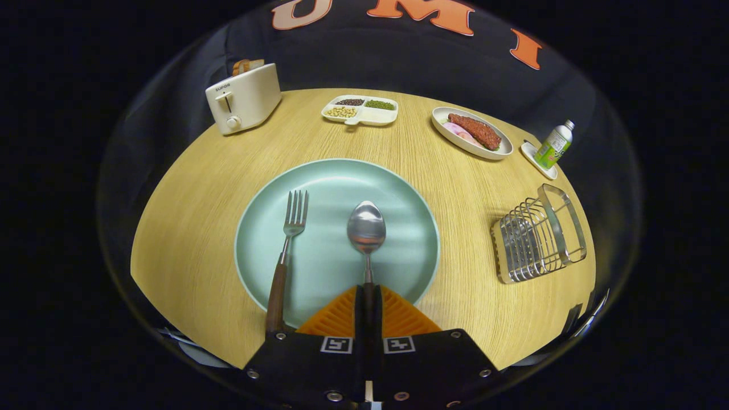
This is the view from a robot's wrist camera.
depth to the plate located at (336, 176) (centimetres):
23
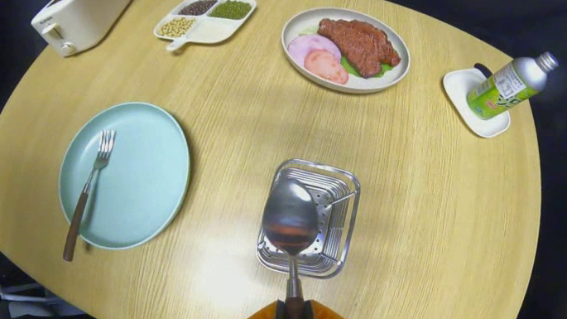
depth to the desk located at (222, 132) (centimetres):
34
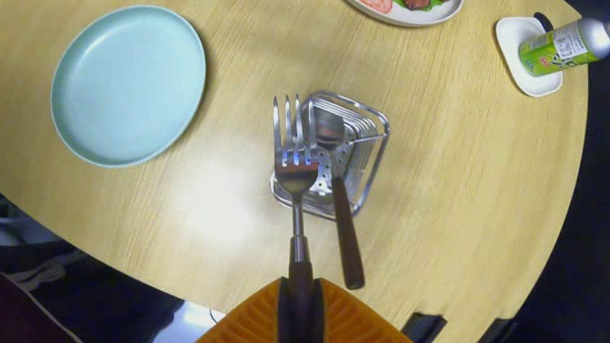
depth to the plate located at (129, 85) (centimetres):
31
